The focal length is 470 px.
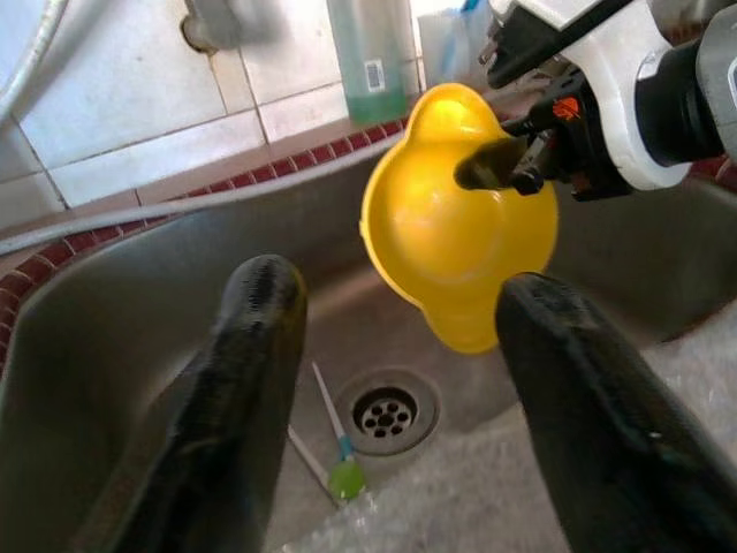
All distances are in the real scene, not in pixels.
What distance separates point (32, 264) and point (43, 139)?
12.2 centimetres

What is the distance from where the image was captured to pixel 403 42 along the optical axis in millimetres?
516

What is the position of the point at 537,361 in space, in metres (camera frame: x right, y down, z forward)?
(0.029, 0.015, 0.082)

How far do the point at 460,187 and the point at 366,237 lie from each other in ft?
0.233

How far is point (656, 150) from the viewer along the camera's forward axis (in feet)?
0.642

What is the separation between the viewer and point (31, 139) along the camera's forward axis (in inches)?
14.99

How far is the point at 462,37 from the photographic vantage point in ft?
1.516

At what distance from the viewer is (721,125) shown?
0.170 meters

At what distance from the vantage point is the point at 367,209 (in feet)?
0.827

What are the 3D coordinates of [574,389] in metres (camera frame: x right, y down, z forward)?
(0.029, 0.017, 0.069)

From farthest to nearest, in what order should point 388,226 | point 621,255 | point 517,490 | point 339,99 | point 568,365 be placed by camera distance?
point 339,99 > point 621,255 > point 388,226 > point 517,490 > point 568,365

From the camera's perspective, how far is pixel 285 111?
0.479m

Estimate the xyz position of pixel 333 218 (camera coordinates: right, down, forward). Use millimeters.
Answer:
(-39, -52, 441)

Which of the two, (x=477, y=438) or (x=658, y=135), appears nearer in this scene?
(x=477, y=438)

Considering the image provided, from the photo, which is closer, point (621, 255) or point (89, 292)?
point (89, 292)

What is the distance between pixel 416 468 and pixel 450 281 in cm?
17.3

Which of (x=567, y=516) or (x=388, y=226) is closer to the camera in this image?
(x=567, y=516)

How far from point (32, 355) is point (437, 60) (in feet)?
1.427

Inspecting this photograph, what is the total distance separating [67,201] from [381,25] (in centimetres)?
32.5

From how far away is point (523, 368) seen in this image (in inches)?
3.54

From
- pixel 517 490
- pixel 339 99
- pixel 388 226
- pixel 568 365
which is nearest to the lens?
pixel 568 365

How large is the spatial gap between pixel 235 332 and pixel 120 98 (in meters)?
0.417

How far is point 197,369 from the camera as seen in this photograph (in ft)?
0.214
